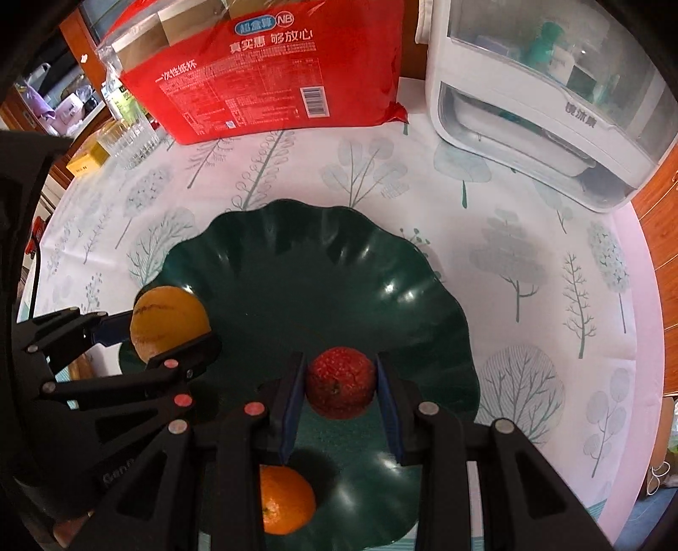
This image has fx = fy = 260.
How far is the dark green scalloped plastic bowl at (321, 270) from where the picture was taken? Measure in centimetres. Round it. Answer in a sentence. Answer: The dark green scalloped plastic bowl at (321, 270) is at a depth of 17 cm.
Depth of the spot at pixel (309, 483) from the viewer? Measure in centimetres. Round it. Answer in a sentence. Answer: Measured from the camera, the spot at pixel (309, 483) is 12 cm away.
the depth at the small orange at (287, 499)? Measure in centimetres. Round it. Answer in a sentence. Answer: The small orange at (287, 499) lies at roughly 10 cm from the camera.
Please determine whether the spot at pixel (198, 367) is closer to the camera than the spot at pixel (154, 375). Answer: no
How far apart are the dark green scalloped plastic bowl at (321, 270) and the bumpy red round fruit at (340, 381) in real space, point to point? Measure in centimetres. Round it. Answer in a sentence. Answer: Measured in 3D, the distance from the dark green scalloped plastic bowl at (321, 270) to the bumpy red round fruit at (340, 381) is 8 cm.
